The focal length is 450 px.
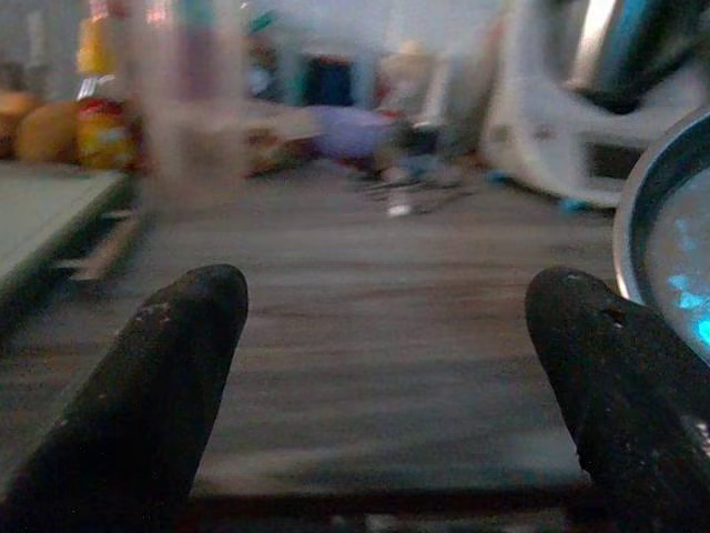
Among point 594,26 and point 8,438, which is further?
point 594,26

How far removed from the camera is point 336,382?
0.791 ft

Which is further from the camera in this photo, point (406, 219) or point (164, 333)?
point (406, 219)

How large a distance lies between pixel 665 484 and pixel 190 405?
6.9 cm

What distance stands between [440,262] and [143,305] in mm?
329

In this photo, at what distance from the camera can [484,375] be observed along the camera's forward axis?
259 millimetres

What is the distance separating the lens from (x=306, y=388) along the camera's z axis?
9.26 inches

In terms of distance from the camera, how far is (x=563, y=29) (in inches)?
23.96

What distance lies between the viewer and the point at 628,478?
65mm

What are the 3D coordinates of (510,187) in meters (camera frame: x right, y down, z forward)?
(0.213, -0.112, 0.649)

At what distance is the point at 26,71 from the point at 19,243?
17.10 inches

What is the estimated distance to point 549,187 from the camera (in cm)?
59.0

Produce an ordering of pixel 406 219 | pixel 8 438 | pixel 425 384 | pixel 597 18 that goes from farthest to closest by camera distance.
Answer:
pixel 597 18 → pixel 406 219 → pixel 425 384 → pixel 8 438

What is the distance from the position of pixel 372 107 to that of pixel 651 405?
2.544ft

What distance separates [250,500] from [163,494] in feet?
0.46

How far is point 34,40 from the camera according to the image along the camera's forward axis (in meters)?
0.59

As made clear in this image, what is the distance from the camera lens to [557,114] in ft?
2.00

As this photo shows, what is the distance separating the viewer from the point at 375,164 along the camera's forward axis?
0.63 metres

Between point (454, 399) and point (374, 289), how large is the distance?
0.375ft

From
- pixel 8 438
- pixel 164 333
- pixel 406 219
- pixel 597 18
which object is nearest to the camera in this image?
pixel 164 333

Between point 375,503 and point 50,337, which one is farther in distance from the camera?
point 50,337

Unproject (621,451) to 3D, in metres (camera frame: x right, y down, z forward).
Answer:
(0.038, 0.027, 0.066)

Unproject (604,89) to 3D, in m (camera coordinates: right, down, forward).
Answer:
(0.332, -0.241, 0.619)
